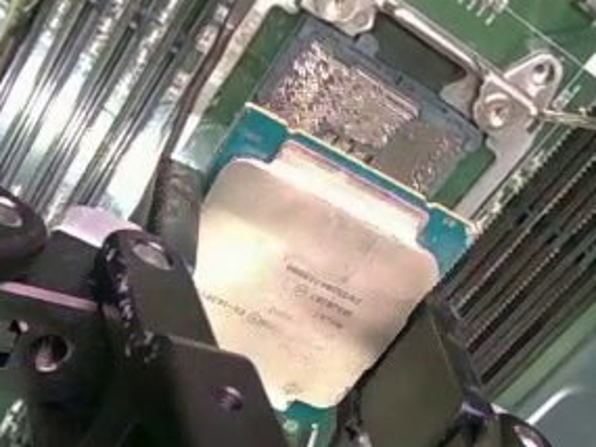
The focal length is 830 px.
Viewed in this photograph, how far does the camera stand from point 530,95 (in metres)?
0.203

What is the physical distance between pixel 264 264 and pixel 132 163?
0.247 ft

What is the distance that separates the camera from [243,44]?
0.193 meters

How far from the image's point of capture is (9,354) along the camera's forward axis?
10.0 cm

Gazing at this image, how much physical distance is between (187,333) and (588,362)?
168 mm

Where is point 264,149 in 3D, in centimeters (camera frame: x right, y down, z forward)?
(-0.6, -1.2, 13.6)

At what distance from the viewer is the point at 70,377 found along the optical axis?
4.06 inches

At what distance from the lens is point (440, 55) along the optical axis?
7.78 inches

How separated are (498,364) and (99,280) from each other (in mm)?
156

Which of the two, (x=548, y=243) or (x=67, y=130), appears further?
(x=548, y=243)

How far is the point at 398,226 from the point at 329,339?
0.080ft

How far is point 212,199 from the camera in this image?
136mm

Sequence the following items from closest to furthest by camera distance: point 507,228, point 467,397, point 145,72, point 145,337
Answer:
1. point 145,337
2. point 467,397
3. point 145,72
4. point 507,228

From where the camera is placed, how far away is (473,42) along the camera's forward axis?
0.198m

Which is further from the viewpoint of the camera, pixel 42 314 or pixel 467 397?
pixel 467 397

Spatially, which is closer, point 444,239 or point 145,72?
point 444,239

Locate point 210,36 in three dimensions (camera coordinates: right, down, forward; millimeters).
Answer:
(-20, -42, 192)

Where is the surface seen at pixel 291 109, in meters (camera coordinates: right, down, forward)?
(-0.002, -0.026, 0.199)

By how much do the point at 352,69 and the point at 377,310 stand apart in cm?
7.0

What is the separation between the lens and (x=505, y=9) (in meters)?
0.195

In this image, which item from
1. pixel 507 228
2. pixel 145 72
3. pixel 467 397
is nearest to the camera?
pixel 467 397

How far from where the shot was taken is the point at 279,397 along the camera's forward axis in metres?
0.155

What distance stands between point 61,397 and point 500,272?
0.482ft
